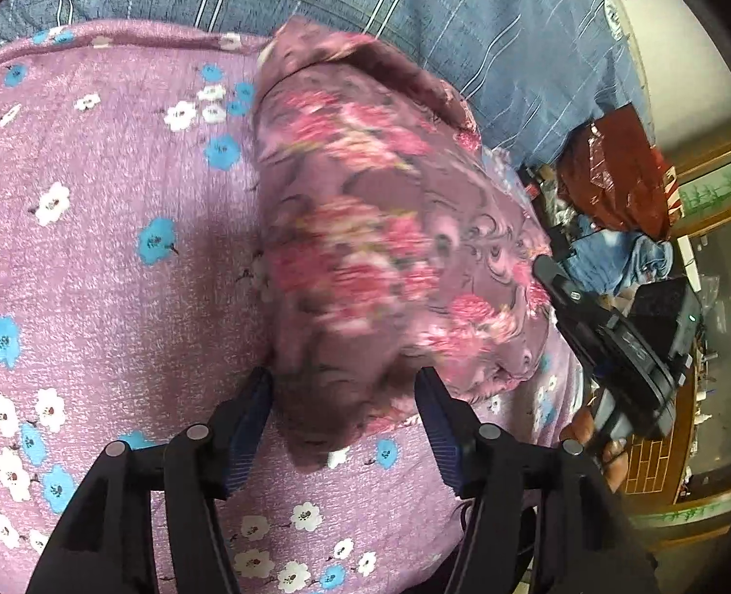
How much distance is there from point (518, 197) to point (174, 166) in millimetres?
511

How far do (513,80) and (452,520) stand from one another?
0.548 m

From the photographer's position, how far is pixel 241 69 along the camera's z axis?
21.2 cm

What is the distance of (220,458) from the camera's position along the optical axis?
69 mm

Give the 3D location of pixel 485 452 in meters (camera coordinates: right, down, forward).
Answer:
(0.037, 0.046, 0.076)

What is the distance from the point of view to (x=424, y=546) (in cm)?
20.7

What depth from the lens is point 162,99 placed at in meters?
0.166

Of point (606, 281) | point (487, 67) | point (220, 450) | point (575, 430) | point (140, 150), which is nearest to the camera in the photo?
point (220, 450)

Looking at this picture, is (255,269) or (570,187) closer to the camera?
(255,269)

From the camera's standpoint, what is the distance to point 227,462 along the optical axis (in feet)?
0.223

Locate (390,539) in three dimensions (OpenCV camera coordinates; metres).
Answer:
(0.025, 0.204, 0.192)

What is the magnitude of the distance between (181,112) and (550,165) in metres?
0.595

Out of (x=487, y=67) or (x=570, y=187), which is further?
(x=570, y=187)

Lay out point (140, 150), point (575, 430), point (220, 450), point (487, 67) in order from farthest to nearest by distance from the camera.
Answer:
point (487, 67), point (575, 430), point (140, 150), point (220, 450)

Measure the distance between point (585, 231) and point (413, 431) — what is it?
1.558 ft

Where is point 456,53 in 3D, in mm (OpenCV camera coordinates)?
(116, -294, 263)

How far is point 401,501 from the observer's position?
201mm

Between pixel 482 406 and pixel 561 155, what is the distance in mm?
487

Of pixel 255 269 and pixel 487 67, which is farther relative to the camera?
pixel 487 67

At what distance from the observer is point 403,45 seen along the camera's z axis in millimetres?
246

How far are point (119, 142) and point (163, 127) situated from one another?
3.8cm

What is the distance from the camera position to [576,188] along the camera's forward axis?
426 millimetres

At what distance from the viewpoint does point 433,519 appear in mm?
218
